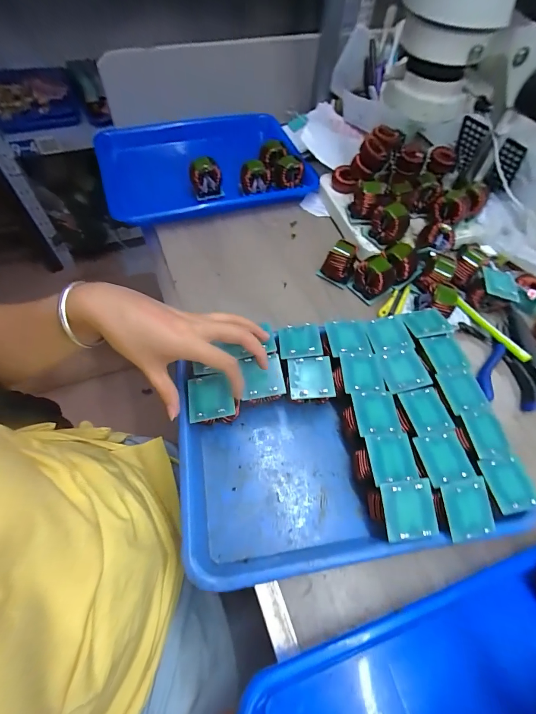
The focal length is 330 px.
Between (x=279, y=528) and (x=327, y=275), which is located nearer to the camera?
(x=279, y=528)

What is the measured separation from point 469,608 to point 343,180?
0.57 meters

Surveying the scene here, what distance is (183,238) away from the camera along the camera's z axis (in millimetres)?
513

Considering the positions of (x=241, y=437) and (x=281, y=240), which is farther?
(x=281, y=240)

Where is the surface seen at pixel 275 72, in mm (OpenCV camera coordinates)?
(15, -546, 673)

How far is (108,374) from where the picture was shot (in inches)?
47.18

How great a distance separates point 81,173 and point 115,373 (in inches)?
31.88

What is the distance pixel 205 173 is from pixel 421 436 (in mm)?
490

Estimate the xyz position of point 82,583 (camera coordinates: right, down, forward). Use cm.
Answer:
(-13.4, 16.5, 22.9)

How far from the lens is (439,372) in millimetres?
349

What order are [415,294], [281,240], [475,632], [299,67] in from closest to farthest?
[475,632] → [415,294] → [281,240] → [299,67]

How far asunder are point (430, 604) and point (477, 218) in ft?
1.75

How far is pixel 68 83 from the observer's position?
1181 mm

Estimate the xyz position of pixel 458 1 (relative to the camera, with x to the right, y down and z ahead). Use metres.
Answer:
(0.174, -0.323, 0.322)

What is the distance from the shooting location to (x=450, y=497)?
274mm

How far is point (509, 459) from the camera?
11.76 inches

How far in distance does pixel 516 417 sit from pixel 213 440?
1.171ft

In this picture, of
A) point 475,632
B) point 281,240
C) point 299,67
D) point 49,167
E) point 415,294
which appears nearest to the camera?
point 475,632

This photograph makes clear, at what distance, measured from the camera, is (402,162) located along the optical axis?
0.55 metres

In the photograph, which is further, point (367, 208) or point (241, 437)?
point (367, 208)

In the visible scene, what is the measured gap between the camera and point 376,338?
371mm

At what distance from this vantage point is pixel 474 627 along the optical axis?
0.27 meters

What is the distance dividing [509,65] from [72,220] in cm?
144.3
